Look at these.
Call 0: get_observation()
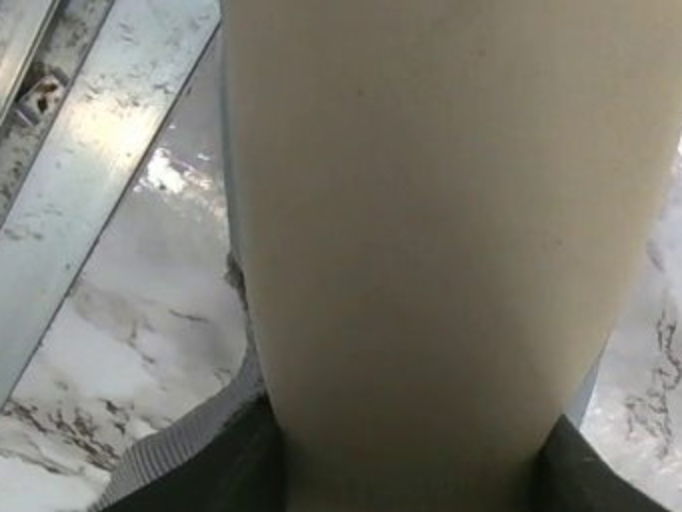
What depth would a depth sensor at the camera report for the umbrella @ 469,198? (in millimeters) 94 millimetres
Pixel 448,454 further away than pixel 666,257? no
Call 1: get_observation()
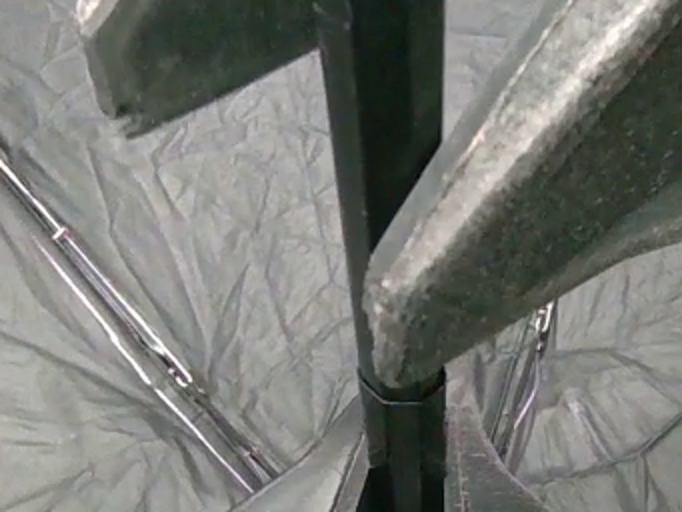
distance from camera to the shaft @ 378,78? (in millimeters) 63 millimetres
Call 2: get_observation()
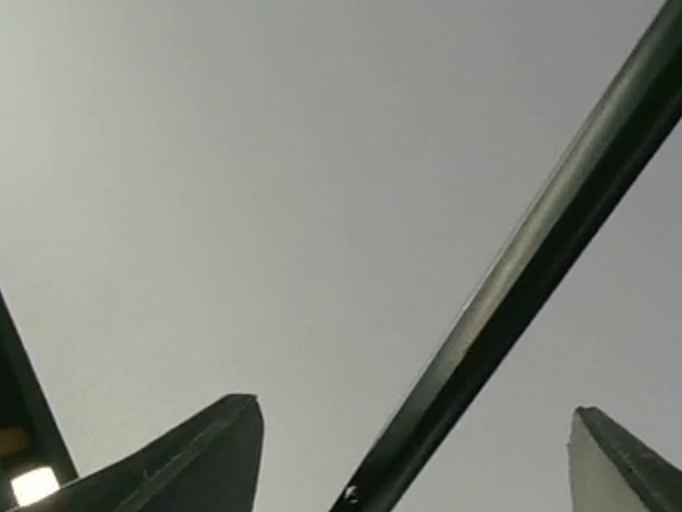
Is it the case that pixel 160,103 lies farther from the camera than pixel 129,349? no
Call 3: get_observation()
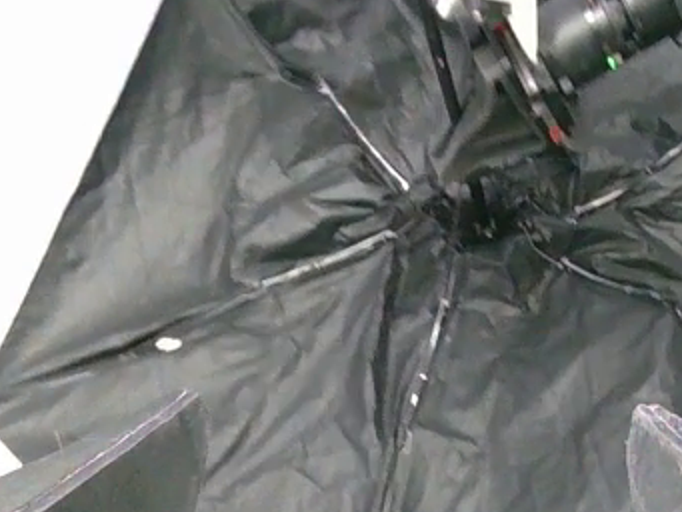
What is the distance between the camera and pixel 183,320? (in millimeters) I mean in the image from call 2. 674 millimetres
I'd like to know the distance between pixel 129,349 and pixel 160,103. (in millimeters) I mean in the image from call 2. 228 millimetres
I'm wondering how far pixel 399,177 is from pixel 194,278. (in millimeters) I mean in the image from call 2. 221 millimetres
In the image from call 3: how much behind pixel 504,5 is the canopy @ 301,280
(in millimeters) 266 millimetres
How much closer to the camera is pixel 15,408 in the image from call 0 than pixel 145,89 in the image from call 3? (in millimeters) 574 millimetres
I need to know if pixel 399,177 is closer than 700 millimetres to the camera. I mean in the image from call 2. yes
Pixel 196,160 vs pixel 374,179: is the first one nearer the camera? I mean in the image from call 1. no
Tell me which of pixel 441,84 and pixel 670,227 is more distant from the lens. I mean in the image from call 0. pixel 670,227
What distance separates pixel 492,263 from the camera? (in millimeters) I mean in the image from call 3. 664 millimetres
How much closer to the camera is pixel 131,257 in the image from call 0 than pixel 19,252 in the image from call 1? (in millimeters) 263 millimetres
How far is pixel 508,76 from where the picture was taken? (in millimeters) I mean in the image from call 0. 88 millimetres
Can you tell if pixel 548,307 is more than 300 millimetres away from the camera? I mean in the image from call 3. yes
